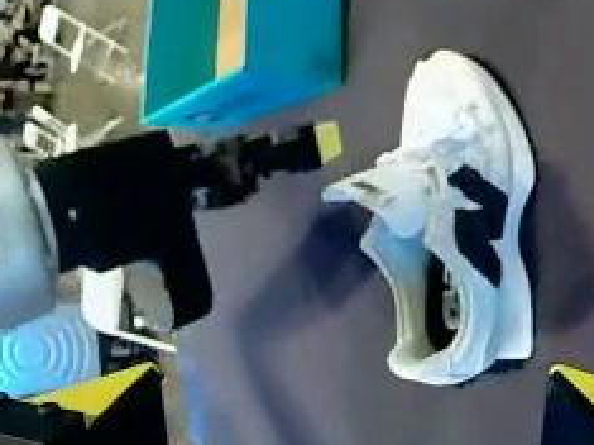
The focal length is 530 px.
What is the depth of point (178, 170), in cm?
27.7
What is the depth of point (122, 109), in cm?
400.4
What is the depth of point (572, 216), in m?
0.411
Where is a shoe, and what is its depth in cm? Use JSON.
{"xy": [448, 218], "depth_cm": 40.3}
